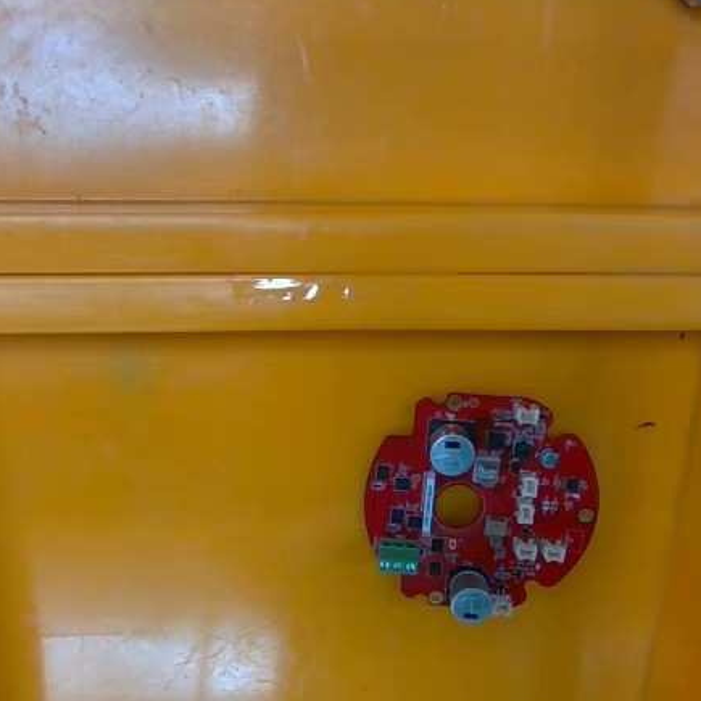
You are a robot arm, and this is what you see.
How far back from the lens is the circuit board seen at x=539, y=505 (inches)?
Roughly 9.9 inches from the viewpoint.
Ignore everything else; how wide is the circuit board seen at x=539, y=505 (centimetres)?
It's about 8.8 centimetres across.
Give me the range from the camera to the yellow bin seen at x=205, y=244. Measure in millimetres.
Somewhere near 164 millimetres.
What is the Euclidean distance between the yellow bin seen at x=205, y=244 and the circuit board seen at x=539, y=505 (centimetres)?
Best guess: 16.3 centimetres.
